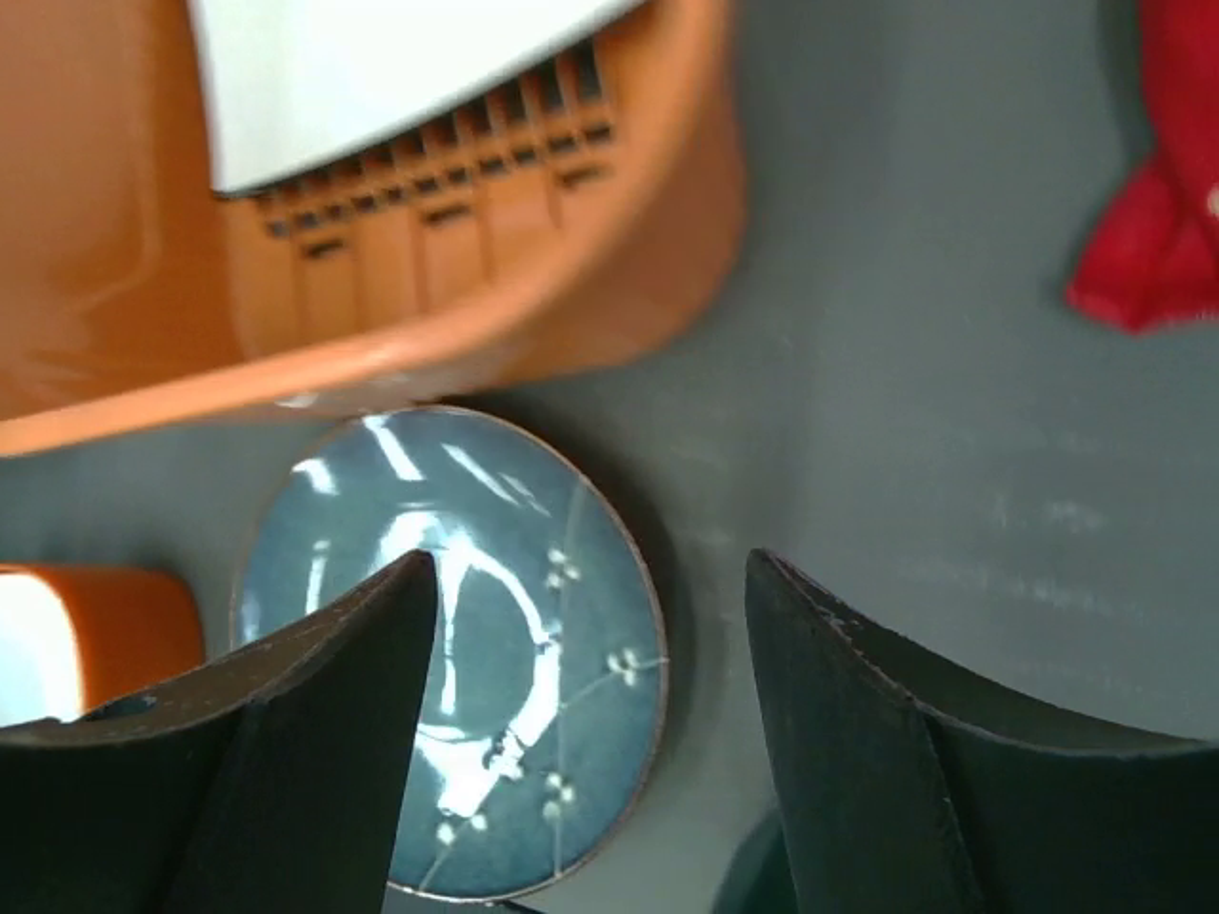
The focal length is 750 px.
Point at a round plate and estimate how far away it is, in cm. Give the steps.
Position in the image: (547, 675)
Endpoints: (333, 436), (599, 845)
Span in the image = √((599 - 333)² + (845 - 436)²) = 488 px
Physical span ≈ 20.5 cm
Depth = focal length × physical span / span in the image = 750 × 20.5 / 488 = 31.5 cm
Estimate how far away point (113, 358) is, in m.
0.312
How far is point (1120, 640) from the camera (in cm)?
25.6
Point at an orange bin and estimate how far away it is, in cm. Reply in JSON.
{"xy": [155, 280], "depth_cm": 33.1}
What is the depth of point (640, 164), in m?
0.147
